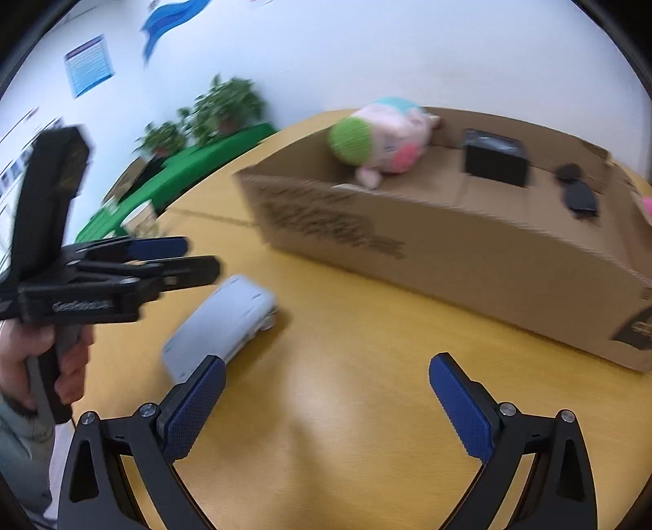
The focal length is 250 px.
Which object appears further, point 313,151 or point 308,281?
point 313,151

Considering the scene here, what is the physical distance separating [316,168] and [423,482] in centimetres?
32.5

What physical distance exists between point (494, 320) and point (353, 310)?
0.108m

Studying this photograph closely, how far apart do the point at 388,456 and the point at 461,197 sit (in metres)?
0.266

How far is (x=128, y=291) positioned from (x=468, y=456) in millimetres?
196

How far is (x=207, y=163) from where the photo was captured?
90.8 cm

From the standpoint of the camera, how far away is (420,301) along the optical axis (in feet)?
0.586

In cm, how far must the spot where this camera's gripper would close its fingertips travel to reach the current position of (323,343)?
4.7

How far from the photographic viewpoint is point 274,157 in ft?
0.782

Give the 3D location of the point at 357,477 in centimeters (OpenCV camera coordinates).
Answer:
(1.7, 10.9, 10.8)

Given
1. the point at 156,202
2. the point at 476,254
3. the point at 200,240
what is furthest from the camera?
the point at 156,202

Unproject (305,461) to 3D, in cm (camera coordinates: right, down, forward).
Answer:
(-1.3, 10.6, 12.1)

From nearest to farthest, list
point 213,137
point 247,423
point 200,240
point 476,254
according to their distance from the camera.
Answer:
1. point 476,254
2. point 247,423
3. point 200,240
4. point 213,137

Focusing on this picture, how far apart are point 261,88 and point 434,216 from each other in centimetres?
127.6

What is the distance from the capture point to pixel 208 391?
87 millimetres

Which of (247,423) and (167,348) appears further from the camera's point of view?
(167,348)

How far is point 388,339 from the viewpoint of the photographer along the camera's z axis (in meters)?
0.165

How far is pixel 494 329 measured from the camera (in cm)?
14.6

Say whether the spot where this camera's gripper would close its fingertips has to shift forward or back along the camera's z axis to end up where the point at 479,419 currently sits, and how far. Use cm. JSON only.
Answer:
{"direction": "back", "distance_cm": 6.8}

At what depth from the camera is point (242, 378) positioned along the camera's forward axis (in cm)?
16.9

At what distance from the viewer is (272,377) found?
0.165 meters

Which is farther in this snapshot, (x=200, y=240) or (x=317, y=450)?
(x=200, y=240)

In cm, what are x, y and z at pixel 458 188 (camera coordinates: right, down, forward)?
(16.0, -11.5, 25.9)

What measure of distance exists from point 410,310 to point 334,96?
3.294 ft

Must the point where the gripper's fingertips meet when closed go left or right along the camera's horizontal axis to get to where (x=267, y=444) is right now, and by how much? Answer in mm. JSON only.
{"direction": "left", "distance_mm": 38}

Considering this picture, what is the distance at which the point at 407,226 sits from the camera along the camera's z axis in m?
0.137

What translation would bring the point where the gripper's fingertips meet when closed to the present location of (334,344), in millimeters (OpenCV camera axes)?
(4, 7, 43)
